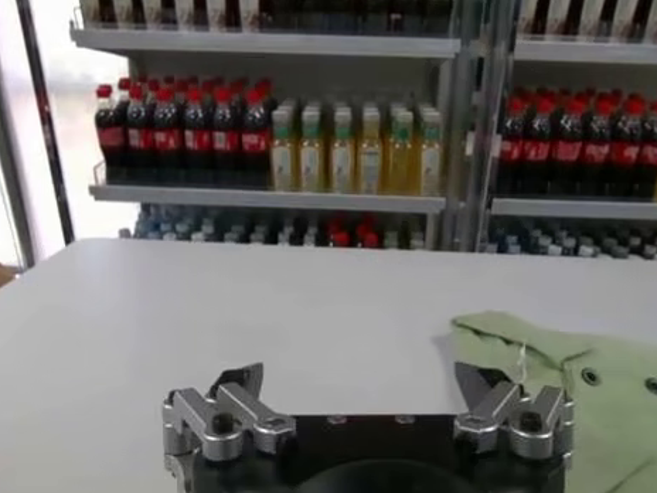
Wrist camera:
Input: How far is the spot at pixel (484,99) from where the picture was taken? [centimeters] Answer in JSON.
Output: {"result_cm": 97.3}
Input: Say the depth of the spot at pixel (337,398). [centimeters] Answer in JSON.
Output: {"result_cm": 37.3}
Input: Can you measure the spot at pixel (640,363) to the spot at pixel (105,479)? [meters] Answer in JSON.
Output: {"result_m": 0.408}
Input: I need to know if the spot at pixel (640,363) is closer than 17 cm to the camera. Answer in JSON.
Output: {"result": false}
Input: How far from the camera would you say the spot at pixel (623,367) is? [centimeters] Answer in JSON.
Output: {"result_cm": 36.5}
